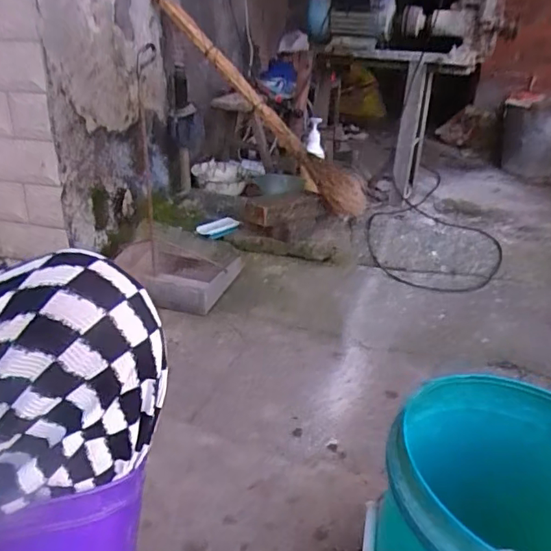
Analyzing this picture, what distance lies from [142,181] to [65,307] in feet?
4.130

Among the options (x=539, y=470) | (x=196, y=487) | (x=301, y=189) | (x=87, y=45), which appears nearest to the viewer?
(x=539, y=470)

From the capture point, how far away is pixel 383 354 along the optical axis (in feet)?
3.578

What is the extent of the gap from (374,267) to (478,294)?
0.951 ft

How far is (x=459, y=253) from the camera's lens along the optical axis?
1500 millimetres

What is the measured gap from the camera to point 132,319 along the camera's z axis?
34.2 centimetres

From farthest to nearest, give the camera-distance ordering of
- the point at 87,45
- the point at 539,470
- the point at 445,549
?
1. the point at 87,45
2. the point at 539,470
3. the point at 445,549

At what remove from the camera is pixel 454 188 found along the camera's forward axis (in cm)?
211.6

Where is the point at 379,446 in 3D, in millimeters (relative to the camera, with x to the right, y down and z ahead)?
(169, 276, 844)

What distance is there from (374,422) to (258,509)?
0.901ft

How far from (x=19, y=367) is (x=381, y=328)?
0.969 metres

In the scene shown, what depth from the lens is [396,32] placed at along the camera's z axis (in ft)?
5.638

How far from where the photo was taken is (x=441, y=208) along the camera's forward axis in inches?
75.08

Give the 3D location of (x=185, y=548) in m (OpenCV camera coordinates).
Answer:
(-0.111, 0.341, 0.655)

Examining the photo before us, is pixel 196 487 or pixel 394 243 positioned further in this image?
pixel 394 243

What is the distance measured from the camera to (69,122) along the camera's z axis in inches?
46.00

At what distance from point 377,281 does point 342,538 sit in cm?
83.6

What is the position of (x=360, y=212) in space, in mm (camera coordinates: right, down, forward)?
(252, -187, 1533)

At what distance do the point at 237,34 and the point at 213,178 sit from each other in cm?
53.8

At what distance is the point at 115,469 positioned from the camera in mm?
375

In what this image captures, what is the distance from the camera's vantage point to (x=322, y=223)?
1.589 meters

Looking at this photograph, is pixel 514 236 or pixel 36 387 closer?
pixel 36 387
